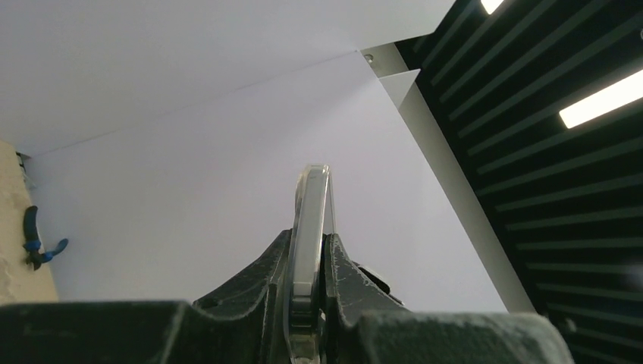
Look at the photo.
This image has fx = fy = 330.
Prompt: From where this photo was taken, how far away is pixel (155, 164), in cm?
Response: 81.8 cm

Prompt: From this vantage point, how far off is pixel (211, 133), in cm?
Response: 85.7 cm

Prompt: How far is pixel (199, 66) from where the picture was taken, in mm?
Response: 761 mm

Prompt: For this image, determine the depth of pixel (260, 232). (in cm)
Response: 81.0 cm

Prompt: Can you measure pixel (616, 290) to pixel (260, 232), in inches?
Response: 98.0 in

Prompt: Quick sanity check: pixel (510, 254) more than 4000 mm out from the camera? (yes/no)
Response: no

